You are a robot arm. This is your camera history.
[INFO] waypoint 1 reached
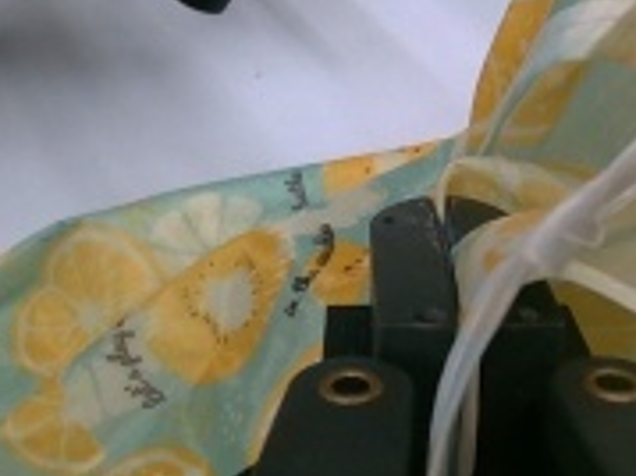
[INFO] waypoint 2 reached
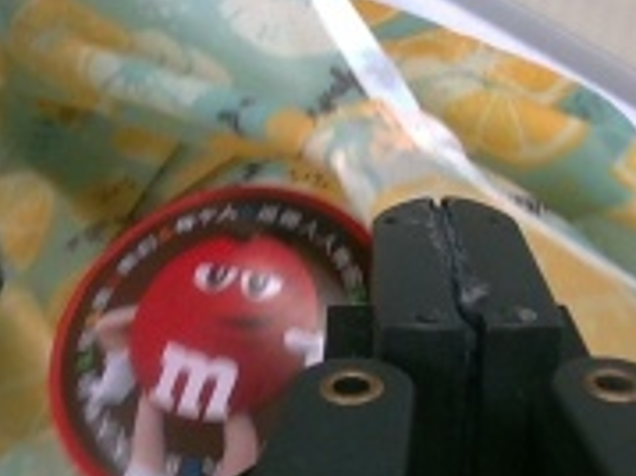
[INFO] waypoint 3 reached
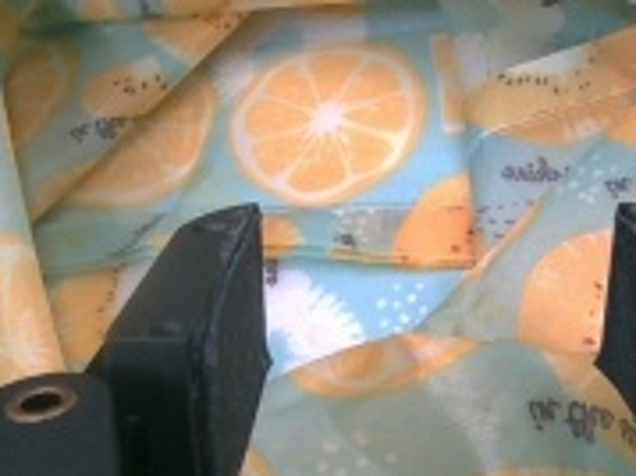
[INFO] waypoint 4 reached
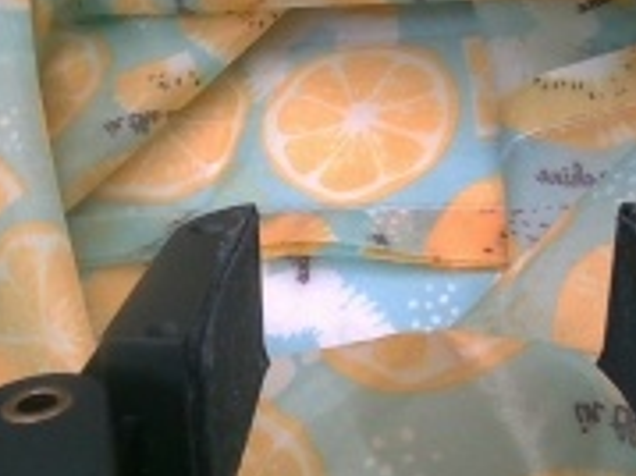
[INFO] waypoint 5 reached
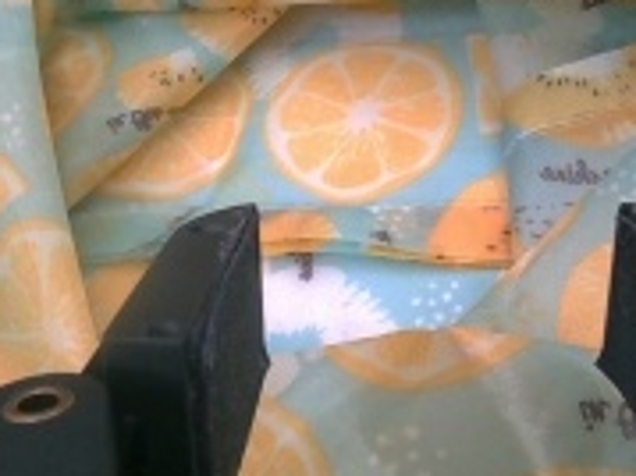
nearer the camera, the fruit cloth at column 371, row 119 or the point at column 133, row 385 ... The point at column 133, row 385.
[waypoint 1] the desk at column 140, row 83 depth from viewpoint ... 0.31 m.
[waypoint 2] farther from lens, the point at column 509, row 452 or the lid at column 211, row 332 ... The lid at column 211, row 332.
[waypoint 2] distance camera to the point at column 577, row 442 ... 0.07 m.
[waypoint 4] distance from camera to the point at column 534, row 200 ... 0.16 m.
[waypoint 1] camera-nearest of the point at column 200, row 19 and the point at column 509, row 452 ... The point at column 509, row 452.
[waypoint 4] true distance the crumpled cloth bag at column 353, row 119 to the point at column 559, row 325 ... 0.08 m.
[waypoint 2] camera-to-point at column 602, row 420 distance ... 0.07 m.
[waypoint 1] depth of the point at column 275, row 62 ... 0.30 m.
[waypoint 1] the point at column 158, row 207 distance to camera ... 0.24 m.
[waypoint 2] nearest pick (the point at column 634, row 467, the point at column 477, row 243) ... The point at column 634, row 467.
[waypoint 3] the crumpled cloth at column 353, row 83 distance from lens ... 0.20 m.
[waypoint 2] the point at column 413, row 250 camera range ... 0.10 m.
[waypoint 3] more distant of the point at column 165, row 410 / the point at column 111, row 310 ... The point at column 111, row 310.
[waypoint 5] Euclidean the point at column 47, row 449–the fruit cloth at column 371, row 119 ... 0.14 m.
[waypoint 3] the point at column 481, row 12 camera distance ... 0.18 m.
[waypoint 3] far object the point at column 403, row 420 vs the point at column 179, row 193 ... The point at column 179, row 193.
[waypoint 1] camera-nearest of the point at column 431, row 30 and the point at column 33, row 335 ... The point at column 33, row 335.
